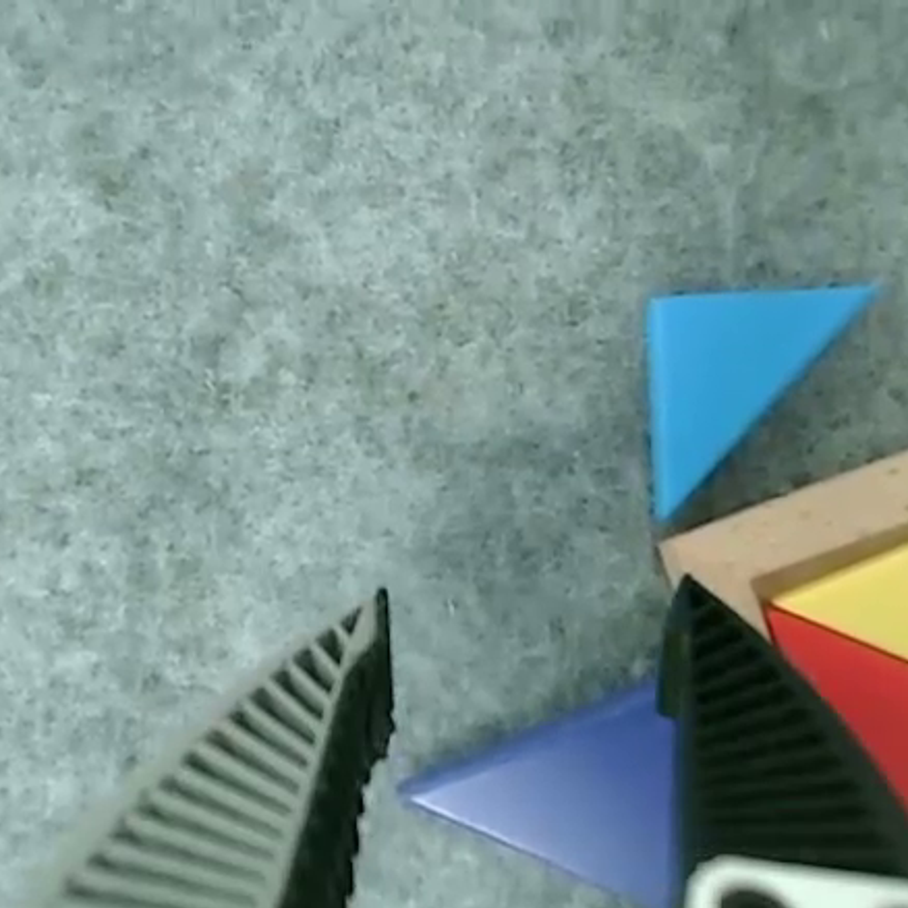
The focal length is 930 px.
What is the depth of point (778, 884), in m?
0.074
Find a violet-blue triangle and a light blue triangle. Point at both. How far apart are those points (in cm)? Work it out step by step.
Violet-blue triangle: pixel (569, 801), depth ~ 14.5 cm
Light blue triangle: pixel (726, 367), depth ~ 14.3 cm
Offset in the image plane ~ 7.1 cm
Depth offset = 14.5 - 14.3 = 0.2 cm
Distance = sqrt(offset in the image plane**2 + depth offset**2) = sqrt(7.1**2 + 0.2**2) = 7.1 cm
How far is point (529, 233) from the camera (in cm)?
16.0
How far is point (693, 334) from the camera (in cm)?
14.4
